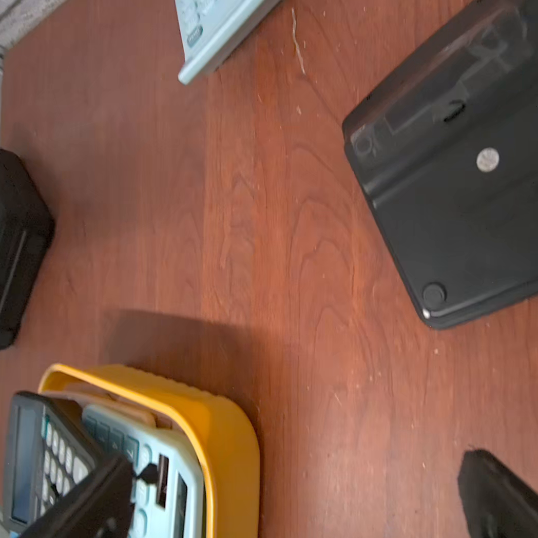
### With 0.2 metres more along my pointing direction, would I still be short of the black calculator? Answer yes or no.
No.

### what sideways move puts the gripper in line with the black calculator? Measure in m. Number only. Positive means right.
-0.193

